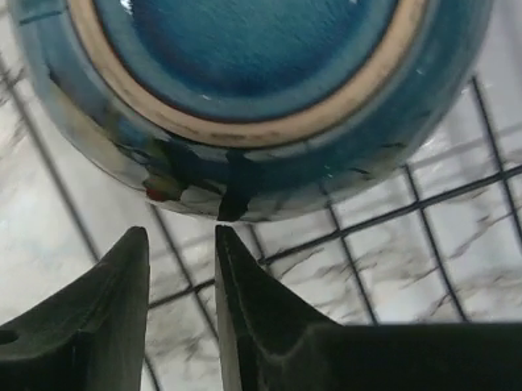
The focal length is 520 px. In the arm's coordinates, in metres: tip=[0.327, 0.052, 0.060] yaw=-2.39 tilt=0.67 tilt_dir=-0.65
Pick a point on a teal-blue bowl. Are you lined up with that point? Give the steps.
Teal-blue bowl: at (252, 26)
Spot straight below the gripper: (200, 199)
Error right in the image ≈ 0.021 m
Error up in the image ≈ 0.057 m
Image right, in the arm's axes = (cos(yaw), sin(yaw)) = (cos(-2.39), sin(-2.39)) = (-0.731, -0.683)
Image up, in the arm's axes = (-sin(yaw), cos(yaw)) = (0.683, -0.731)
Move = error right × image right + error up × image up = 0.021 × (-0.731, -0.683) + 0.057 × (0.683, -0.731) = (0.024, -0.056) m
Target = tip + move = (0.327, 0.052) + (0.024, -0.056) = (0.351, -0.004) m
Distance to move = √(0.024² + (-0.056)²) = 0.061 m
Lined up (within 0.02 m)? 0.061 ≥ 0.02, so no
